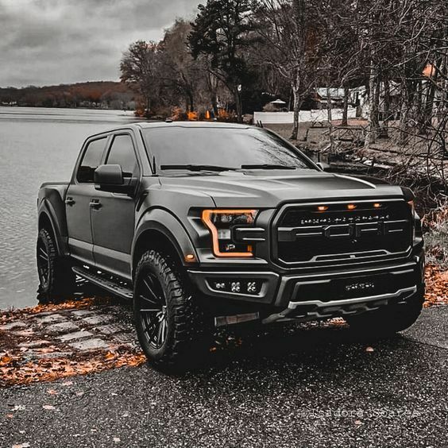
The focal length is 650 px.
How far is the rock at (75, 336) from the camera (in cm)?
637.1
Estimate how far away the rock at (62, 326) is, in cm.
684.0
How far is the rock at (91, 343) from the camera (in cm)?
596.1
